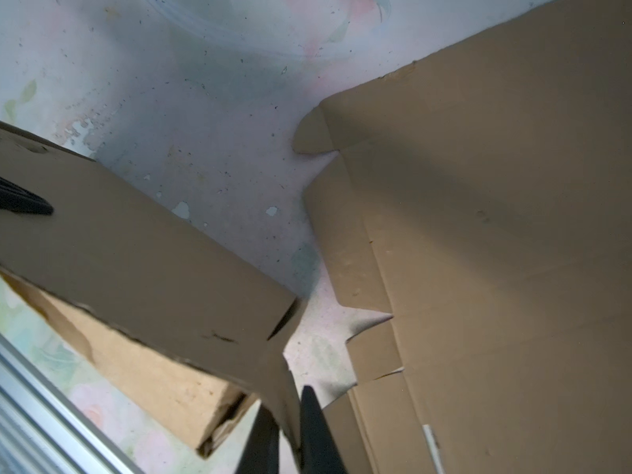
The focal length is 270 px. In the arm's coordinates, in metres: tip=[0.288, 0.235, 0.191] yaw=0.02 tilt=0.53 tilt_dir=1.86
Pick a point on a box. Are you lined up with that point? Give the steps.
Box: pixel (483, 201)
Going straight down, the gripper lands at: (310, 308)
Error right in the picture ~ 0.161 m
Error up in the picture ~ 0.097 m
Picture right, in the arm's axes = (cos(yaw), sin(yaw)) = (cos(0.02), sin(0.02)) = (1.000, 0.020)
Picture up, in the arm's axes = (-sin(yaw), cos(yaw)) = (-0.020, 1.000)
Move = error right * picture right + error up * picture up = 0.161 * (1.000, 0.020) + 0.097 * (-0.020, 1.000) = (0.159, 0.100) m
New position = tip + move = (0.288, 0.235) + (0.159, 0.100) = (0.447, 0.335) m
Distance to move = sqrt(0.159**2 + 0.100**2) = 0.188 m
Lined up (within 0.02 m)? 0.188 >= 0.02, so no
